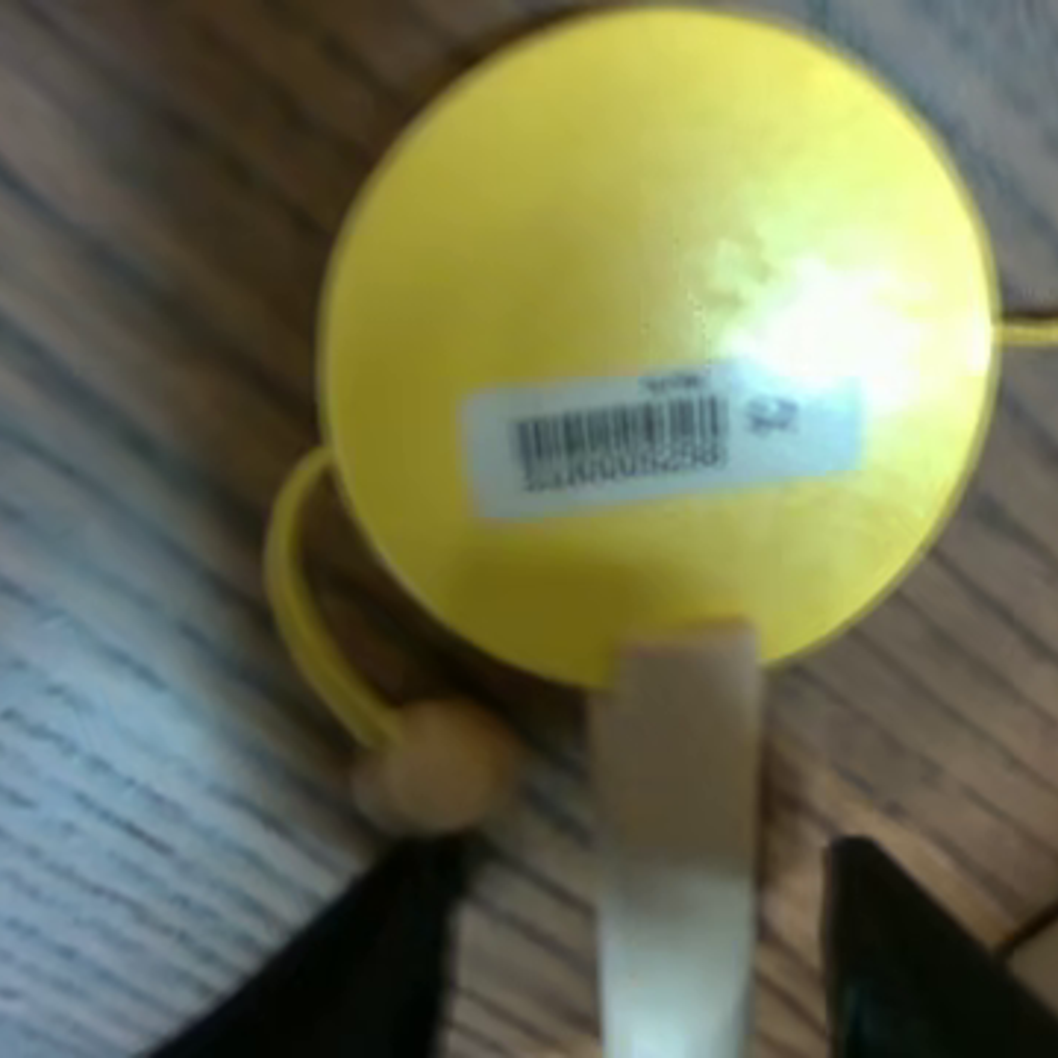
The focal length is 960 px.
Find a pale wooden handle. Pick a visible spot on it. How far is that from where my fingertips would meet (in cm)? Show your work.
Where the fingertips would meet: pixel (632, 869), depth ≈ 9.5 cm
Pale wooden handle: pixel (674, 721), depth ≈ 7.7 cm
Ahead = object depth - fingertip depth = 7.7 - 9.5 = -1.8 cm
Right of the fingertips ≈ 0.4 cm
Down from the fingertips ≈ -1.8 cm
Total distance = √(ahead² + right² + down²) = √((-1.8)² + 0.4² + (-1.8)²) = 2.6 cm
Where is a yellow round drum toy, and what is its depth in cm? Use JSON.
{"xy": [659, 333], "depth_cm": 6.7}
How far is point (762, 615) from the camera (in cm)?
7.6
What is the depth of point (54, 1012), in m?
0.09
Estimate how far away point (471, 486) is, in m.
0.07
